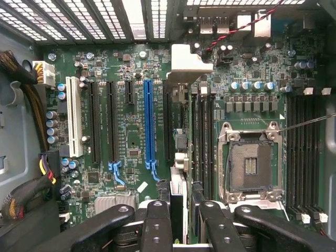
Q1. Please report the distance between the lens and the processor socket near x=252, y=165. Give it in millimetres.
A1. The depth is 240 millimetres.

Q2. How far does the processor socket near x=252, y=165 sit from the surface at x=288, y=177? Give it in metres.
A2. roughly 0.045 metres

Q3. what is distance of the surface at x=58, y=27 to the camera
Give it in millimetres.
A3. It's 183 millimetres away.

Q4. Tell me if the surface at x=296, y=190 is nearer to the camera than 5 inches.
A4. No.

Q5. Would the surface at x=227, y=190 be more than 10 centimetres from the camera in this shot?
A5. Yes.

